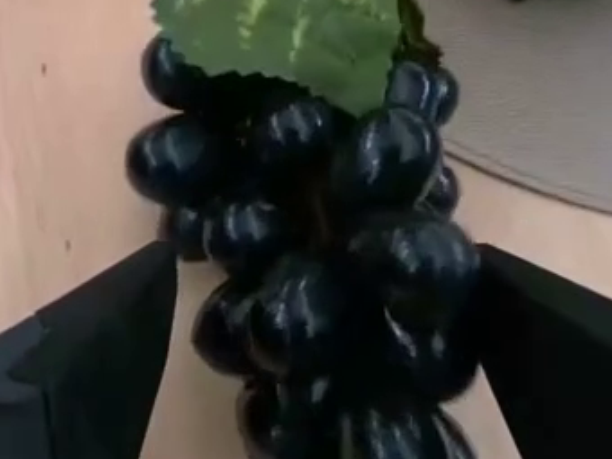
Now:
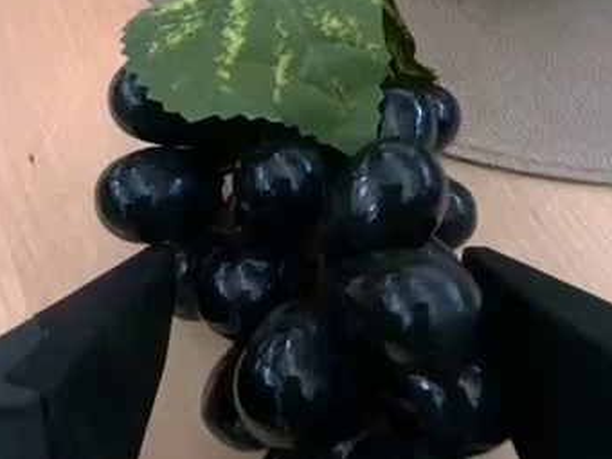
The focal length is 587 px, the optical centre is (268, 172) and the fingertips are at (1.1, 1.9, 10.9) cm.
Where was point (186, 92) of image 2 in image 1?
[208, 48]
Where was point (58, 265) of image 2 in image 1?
[55, 177]
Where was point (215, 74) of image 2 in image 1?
[236, 32]
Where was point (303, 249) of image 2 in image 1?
[307, 198]
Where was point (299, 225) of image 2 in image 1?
[305, 177]
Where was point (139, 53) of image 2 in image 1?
[166, 7]
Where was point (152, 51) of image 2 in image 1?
[178, 6]
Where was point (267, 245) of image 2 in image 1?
[272, 192]
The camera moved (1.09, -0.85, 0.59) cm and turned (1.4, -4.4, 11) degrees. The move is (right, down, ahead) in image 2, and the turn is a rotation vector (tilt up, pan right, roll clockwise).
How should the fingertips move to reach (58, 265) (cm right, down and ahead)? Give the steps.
Match in image 1: (55, 177)
Lens distortion: small
With the camera's turn undone = (55, 177) rotated by (-1.4, 4.4, -11) degrees = (110, 226)
Shift in x = 110 - 58 = 52 px
Pixels from centre = 110 - 268 = -158 px
Depth = (focal length · move right - pixels from centre · move ahead) / shift = (587 · 1.09 - (-158) · 0.59) / 52 = (639.83 - (-93.22)) / 52 = 733.05 / 52 = 14.1 cm
Right of the camera = (x - centre x) · depth / focal length = (58 - 268) · 14.1 / 587 = -5.0 cm
Down from the camera = (y - centre y) · depth / focal length = (265 - 172) · 14.1 / 587 = 2.2 cm
From the fingertips = (right, down, depth) - fingertips = (-5.0, 2.2, 14.1) - (1.1, 1.9, 10.9) = (-6.1, 0.3, 3.2) cm
Would the fingertips close on that exact spot? no
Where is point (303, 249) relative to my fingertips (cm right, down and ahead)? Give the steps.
Match in image 1: (307, 198)
Lens distortion: small
With the camera's turn undone = (307, 198) rotated by (-1.4, 4.4, -11) degrees = (358, 200)
Shift in x = 358 - 303 = 55 px
Pixels from centre = 358 - 268 = 90 px
Depth = (focal length · move right - pixels from centre · move ahead) / shift = (587 · 1.09 - 90 · 0.59) / 55 = (639.83 - 53.1) / 55 = 586.73 / 55 = 10.7 cm
Right of the camera = (x - centre x) · depth / focal length = (303 - 268) · 10.7 / 587 = 0.6 cm
Down from the camera = (y - centre y) · depth / focal length = (249 - 172) · 10.7 / 587 = 1.4 cm
From the fingertips = (right, down, depth) - fingertips = (0.6, 1.4, 10.7) - (1.1, 1.9, 10.9) = (-0.5, -0.5, -0.2) cm
Would the fingertips close on that exact spot? yes
